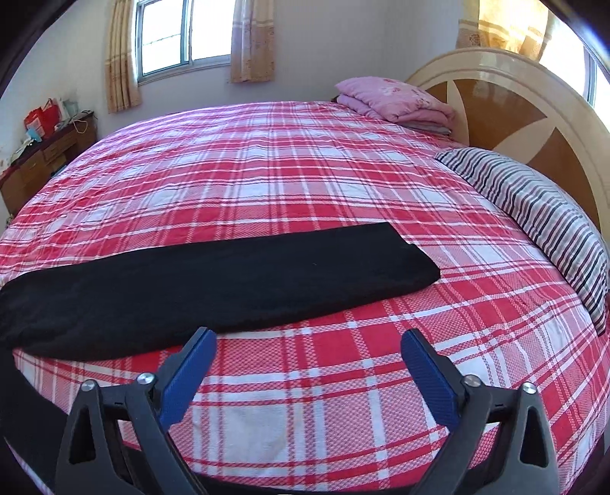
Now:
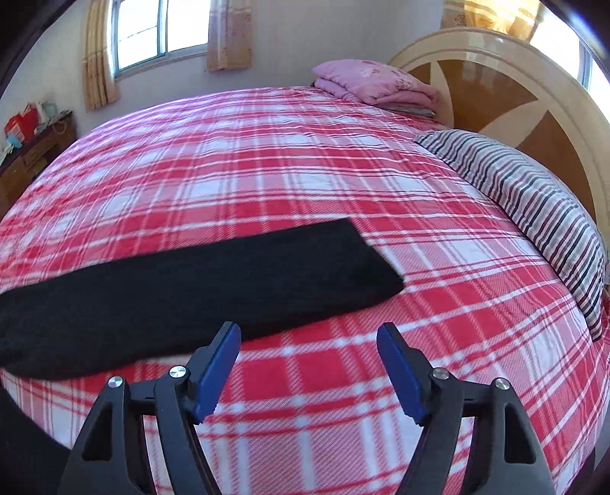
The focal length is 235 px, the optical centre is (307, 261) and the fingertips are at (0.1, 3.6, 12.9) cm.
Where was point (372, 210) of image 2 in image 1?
[405, 217]
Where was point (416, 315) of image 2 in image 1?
[450, 300]
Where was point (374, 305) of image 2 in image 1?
[416, 291]
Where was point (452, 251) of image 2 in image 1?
[473, 253]
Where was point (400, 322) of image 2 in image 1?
[438, 305]
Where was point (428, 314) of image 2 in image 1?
[459, 299]
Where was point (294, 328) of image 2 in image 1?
[348, 308]
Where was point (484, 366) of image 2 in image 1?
[507, 341]
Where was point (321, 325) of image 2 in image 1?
[374, 306]
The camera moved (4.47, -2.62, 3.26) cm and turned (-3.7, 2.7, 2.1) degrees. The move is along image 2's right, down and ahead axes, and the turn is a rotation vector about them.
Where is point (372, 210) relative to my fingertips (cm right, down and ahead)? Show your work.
In image 1: (405, 217)
Lens distortion: too large to triangulate
Depth by eye ≈ 30.4 cm
Right of the camera ≈ 8.8 cm
Down from the camera ≈ -7.0 cm
Offset = (right, down, depth) - fingertips = (8.8, -7.0, 30.4) - (0.1, 3.6, 12.9) = (8.7, -10.6, 17.5) cm
Between the fingers? no
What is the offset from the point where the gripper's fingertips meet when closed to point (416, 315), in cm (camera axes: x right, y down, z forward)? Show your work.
In image 1: (450, 300)
Lens distortion: large, but it mostly cancels out here
Without the rotation = (450, 300) rotated by (3.7, -2.7, -2.1) degrees = (435, 279)
Parallax in y = 279 - 315 = -36 px
Pixels from centre = 279 - 261 = 18 px
Depth = (focal length * move down - pixels from centre * move ahead) / parallax = (235 * (-2.62) - 18 * 3.26) / (-36) = (-615.7 - 58.68) / (-36) = -674.38 / (-36) = 18.7 cm
Right of the camera ≈ 9.5 cm
Down from the camera ≈ 4.8 cm
Offset = (right, down, depth) - fingertips = (9.5, 4.8, 18.7) - (0.1, 3.6, 12.9) = (9.4, 1.2, 5.8) cm
Between the fingers? no
